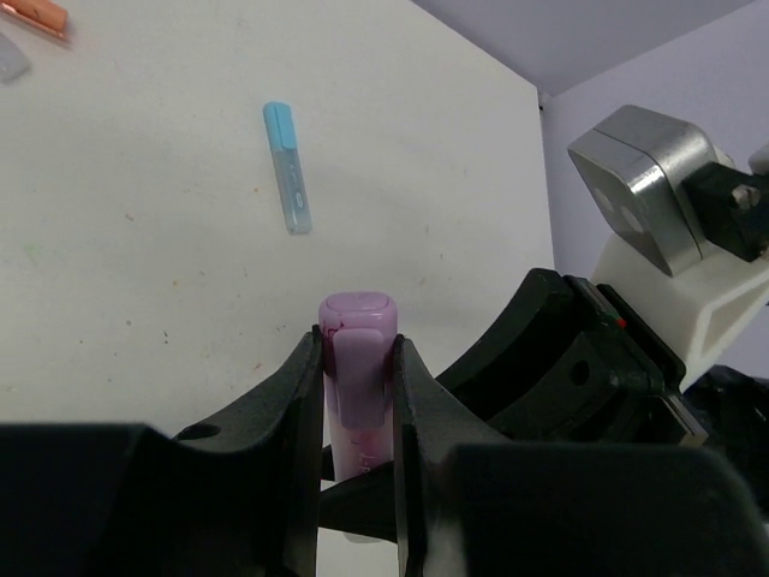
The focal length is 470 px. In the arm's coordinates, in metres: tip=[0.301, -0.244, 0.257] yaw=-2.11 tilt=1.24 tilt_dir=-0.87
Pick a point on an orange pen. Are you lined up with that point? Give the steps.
Orange pen: at (54, 23)
Where the gripper would land, going straight down: (364, 347)
Gap right in the picture ≈ -0.079 m
Gap up in the picture ≈ 0.220 m
Picture right, in the arm's axes = (cos(yaw), sin(yaw)) = (cos(-2.11), sin(-2.11)) = (-0.513, -0.858)
Picture up, in the arm's axes = (-sin(yaw), cos(yaw)) = (0.858, -0.513)
Move = gap right × picture right + gap up × picture up = -0.079 × (-0.513, -0.858) + 0.220 × (0.858, -0.513) = (0.229, -0.045) m
Target = tip + move = (0.301, -0.244) + (0.229, -0.045) = (0.530, -0.289) m
Length of the move = √(0.229² + (-0.045)²) = 0.233 m
Lined up (within 0.02 m)? 0.233 ≥ 0.02, so no
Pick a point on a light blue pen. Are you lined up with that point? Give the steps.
Light blue pen: at (279, 120)
Where the gripper would land, going straight down: (364, 347)
Gap right in the picture ≈ 0.086 m, ignoring height (the point only appears left of the landing spot because of the viewpoint)
Gap up in the picture ≈ 0.222 m
Picture right, in the arm's axes = (cos(yaw), sin(yaw)) = (cos(-2.11), sin(-2.11)) = (-0.513, -0.858)
Picture up, in the arm's axes = (-sin(yaw), cos(yaw)) = (0.858, -0.513)
Move = gap right × picture right + gap up × picture up = 0.086 × (-0.513, -0.858) + 0.222 × (0.858, -0.513) = (0.146, -0.188) m
Target = tip + move = (0.301, -0.244) + (0.146, -0.188) = (0.447, -0.432) m
Length of the move = √(0.146² + (-0.188)²) = 0.238 m
Lined up (within 0.02 m)? 0.238 ≥ 0.02, so no
